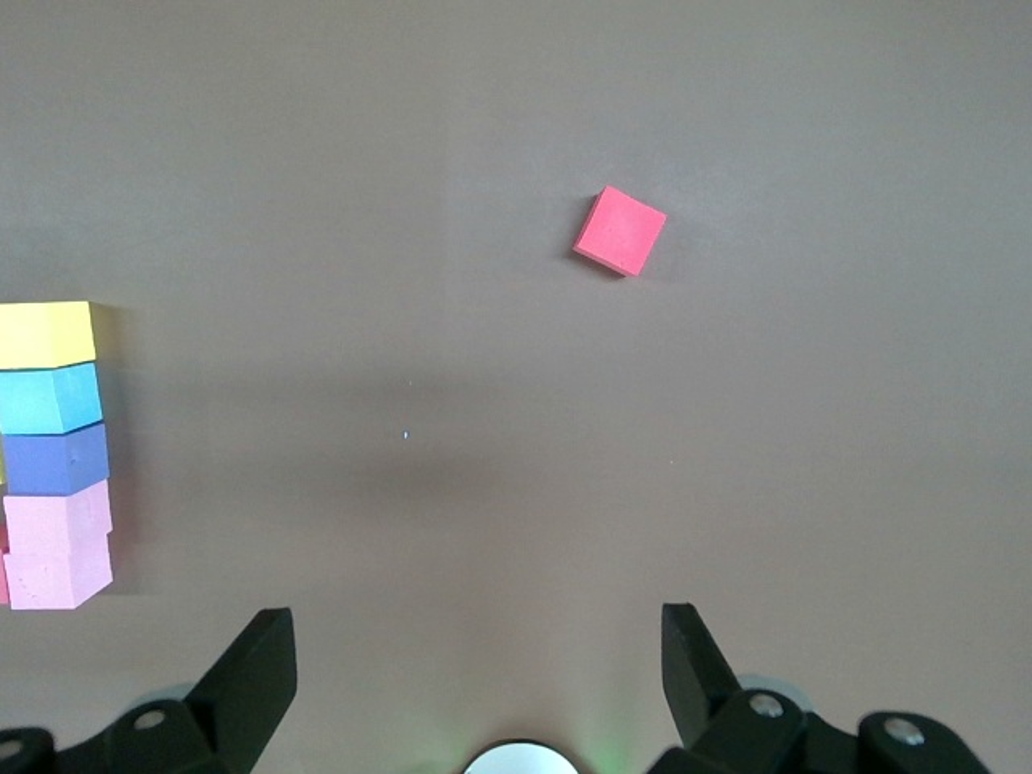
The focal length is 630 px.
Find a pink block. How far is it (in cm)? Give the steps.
Pixel: (621, 229)
Endpoints: (589, 217), (651, 247)
Apparent size = √((651 − 589)² + (247 − 217)²) = 69 px
True size ≈ 6.2 cm
Depth = focal length × true size ÷ apparent size = 630 × 6.2 ÷ 69 = 56.6 cm
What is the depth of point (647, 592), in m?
0.675
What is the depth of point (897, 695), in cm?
69.4
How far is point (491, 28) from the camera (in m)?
0.577
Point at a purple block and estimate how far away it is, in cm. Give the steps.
Pixel: (66, 463)
Endpoints: (53, 435), (61, 493)
Apparent size = √((61 − 53)² + (493 − 435)²) = 59 px
True size ≈ 5.7 cm
Depth = focal length × true size ÷ apparent size = 630 × 5.7 ÷ 59 = 60.9 cm
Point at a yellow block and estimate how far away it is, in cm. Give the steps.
Pixel: (41, 334)
Endpoints: (45, 304), (47, 367)
Apparent size = √((47 − 45)² + (367 − 304)²) = 63 px
True size ≈ 5.8 cm
Depth = focal length × true size ÷ apparent size = 630 × 5.8 ÷ 63 = 58.0 cm
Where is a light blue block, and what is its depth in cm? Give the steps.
Pixel: (49, 402)
Endpoints: (46, 370), (52, 433)
Apparent size = √((52 − 46)² + (433 − 370)²) = 63 px
True size ≈ 6.0 cm
Depth = focal length × true size ÷ apparent size = 630 × 6.0 ÷ 63 = 60.0 cm
